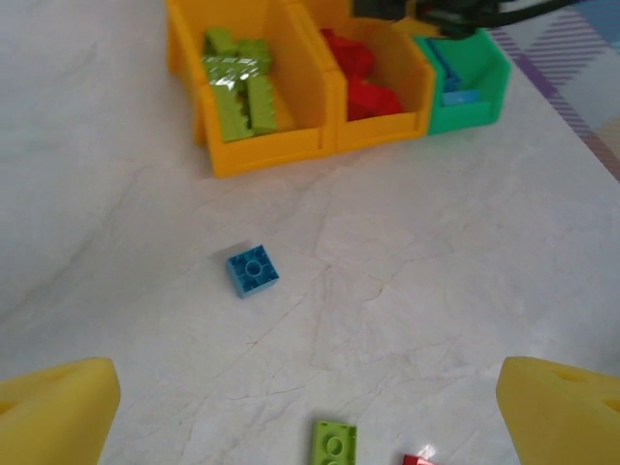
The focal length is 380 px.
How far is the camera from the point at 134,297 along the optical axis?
28.8 centimetres

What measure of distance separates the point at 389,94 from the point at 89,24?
318mm

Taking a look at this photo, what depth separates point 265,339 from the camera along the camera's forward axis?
1.002ft

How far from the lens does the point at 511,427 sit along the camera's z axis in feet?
0.290

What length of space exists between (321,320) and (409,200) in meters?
0.171

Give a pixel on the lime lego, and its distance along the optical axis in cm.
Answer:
(334, 447), 28.0 cm

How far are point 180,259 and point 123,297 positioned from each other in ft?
0.169

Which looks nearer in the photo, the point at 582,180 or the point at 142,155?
the point at 142,155

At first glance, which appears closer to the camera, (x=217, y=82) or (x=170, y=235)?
(x=170, y=235)

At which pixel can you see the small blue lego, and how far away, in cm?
(253,270), 31.0 cm

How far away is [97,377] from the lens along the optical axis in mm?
85

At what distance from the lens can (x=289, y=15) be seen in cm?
36.1

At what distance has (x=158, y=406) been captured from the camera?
0.866 ft

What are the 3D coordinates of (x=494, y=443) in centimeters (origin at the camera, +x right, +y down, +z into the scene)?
(16.5, 18.1, 32.6)

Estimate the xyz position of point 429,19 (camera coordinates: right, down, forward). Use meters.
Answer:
(0.095, -0.163, 0.287)

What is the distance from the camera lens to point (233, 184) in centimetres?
35.5

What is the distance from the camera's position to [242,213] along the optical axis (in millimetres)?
345

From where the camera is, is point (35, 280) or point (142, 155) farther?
point (142, 155)

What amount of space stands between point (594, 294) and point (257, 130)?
0.424m
